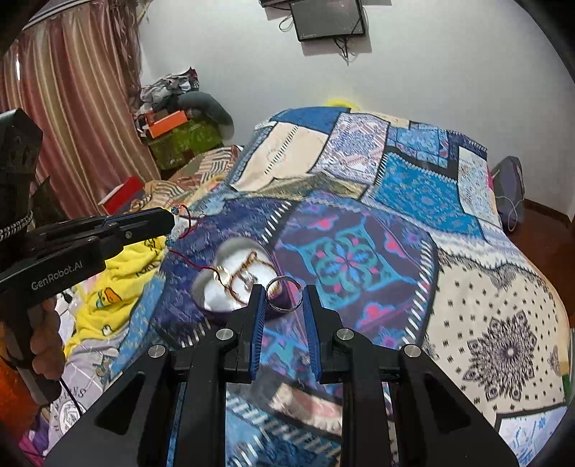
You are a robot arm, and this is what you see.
the patchwork bedspread located at (359, 252) distance from lens (cm)	24.3
camera range to pixel (205, 136) (cm)	153.9
pixel (152, 118) vs the heart-shaped jewelry box located at (219, 287) farther	pixel (152, 118)
distance from the patchwork bedspread located at (359, 252) to the heart-shaped jewelry box located at (219, 287) (cm)	16.2
distance camera to pixel (351, 343) (cm)	7.1
